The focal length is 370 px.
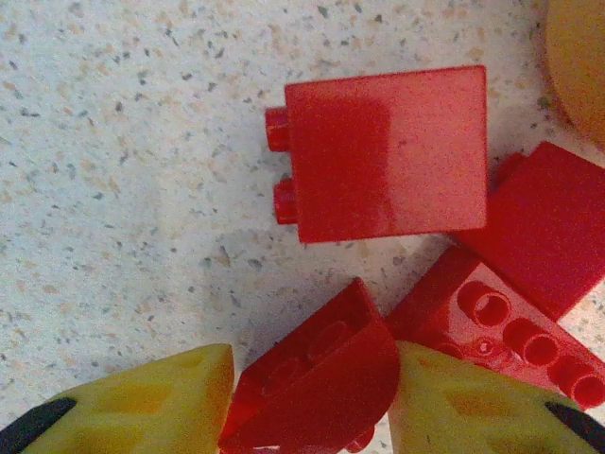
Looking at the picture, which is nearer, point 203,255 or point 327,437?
point 327,437

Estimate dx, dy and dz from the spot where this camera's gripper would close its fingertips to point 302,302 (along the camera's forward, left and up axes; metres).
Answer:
(0.016, 0.001, 0.012)

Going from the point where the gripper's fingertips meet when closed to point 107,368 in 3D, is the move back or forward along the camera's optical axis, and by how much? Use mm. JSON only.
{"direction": "forward", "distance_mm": 21}

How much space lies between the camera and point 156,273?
0.109 metres

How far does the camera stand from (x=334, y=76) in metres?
0.099

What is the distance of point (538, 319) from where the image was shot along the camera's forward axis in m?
0.090

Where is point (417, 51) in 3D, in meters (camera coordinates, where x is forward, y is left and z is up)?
(0.097, -0.031, 0.046)

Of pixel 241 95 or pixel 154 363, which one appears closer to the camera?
pixel 154 363

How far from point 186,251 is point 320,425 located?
0.193ft

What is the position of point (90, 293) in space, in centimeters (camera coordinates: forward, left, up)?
(11.0, 6.4, -2.0)

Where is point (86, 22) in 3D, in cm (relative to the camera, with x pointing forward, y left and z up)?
(9.8, 5.8, 5.5)

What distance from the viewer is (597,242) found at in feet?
0.257

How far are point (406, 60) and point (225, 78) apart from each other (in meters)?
0.049

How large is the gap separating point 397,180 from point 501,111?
0.163ft

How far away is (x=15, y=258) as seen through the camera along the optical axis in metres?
0.109

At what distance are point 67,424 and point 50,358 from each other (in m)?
0.072

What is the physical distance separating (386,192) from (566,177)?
0.046 m

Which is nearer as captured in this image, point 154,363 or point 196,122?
point 154,363

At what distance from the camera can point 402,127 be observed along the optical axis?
7.0 cm

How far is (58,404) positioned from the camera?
2.43 inches

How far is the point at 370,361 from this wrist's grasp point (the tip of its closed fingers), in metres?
0.019

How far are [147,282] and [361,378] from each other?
68 mm

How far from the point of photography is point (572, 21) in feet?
0.259

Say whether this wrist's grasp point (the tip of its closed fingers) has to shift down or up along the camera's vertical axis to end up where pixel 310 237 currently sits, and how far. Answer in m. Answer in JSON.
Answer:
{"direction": "up", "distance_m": 0.032}

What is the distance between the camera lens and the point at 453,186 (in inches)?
2.84
